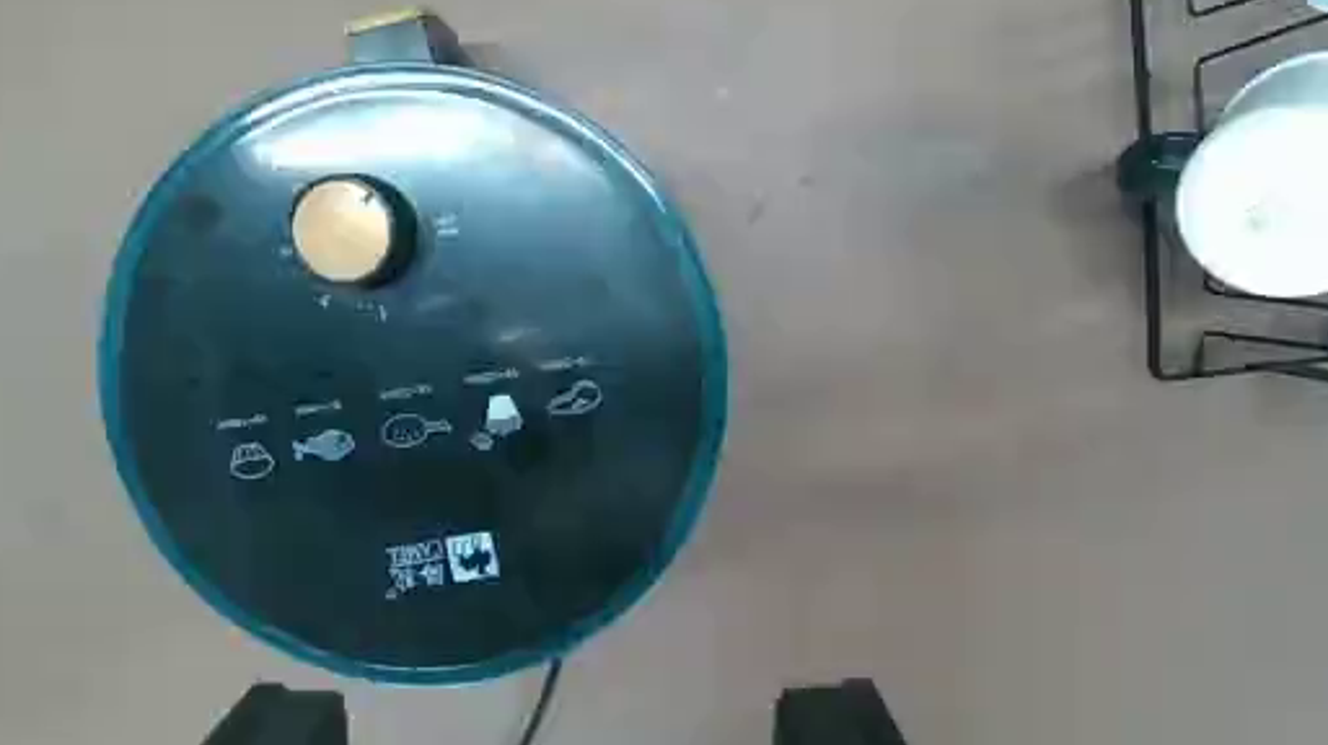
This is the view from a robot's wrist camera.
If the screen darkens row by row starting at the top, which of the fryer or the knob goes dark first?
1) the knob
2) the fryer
1)
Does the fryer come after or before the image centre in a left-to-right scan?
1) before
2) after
1)
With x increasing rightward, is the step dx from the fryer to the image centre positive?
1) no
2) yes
2)
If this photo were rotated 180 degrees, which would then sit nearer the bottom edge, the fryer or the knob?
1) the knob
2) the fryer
1)
